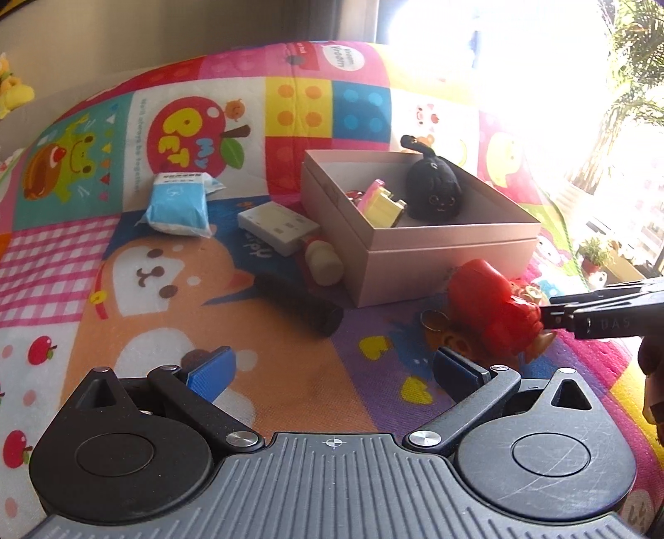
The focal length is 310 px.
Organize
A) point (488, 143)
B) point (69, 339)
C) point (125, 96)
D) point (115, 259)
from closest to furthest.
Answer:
point (69, 339) < point (115, 259) < point (125, 96) < point (488, 143)

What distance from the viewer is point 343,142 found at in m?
0.434

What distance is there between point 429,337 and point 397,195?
0.240m

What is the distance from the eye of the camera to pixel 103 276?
23.4 centimetres

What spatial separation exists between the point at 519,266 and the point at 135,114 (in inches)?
20.27

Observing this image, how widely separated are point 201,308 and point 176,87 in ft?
1.106

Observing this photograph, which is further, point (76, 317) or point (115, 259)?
point (115, 259)

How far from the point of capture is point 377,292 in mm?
231

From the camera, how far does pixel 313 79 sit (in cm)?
39.6

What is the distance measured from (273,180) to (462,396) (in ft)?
1.239

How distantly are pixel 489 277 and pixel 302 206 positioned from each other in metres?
0.243

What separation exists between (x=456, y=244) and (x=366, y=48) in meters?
0.443

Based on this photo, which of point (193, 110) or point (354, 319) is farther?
point (193, 110)

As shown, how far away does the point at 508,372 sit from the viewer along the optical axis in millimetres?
88

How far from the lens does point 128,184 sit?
1.094 feet

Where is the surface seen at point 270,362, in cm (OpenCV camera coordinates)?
(-4.0, 5.6, 19.1)

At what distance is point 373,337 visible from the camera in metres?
0.215

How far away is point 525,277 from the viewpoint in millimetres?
299

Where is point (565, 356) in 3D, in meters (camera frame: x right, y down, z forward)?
(0.203, 0.072, 0.208)

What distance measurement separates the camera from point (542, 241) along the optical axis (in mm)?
504

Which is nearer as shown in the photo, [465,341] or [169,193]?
[465,341]

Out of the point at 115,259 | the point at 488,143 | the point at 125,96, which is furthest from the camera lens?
the point at 488,143

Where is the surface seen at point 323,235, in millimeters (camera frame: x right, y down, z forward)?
(-9, -37, 293)
